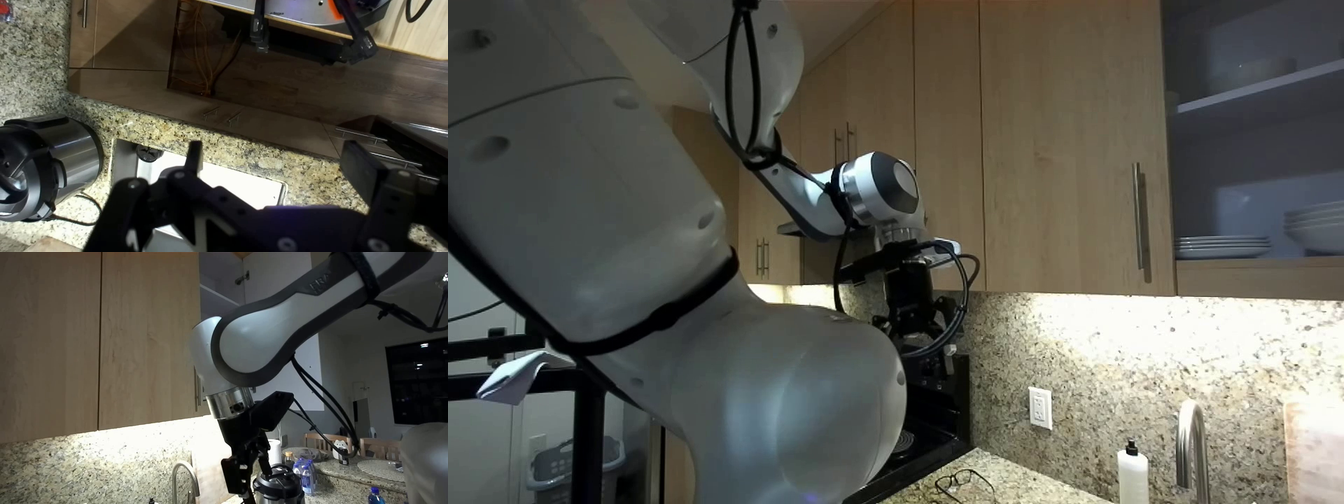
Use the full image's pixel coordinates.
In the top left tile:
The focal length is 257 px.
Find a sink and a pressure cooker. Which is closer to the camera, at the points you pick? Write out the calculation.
Sink: pixel (244, 181), depth ≈ 79.2 cm
Pressure cooker: pixel (70, 150), depth ≈ 64.9 cm
Compare the depths: 64.9 < 79.2
Closer: pressure cooker
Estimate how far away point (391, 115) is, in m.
1.277
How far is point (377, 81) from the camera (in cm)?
126.6
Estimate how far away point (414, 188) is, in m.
0.108
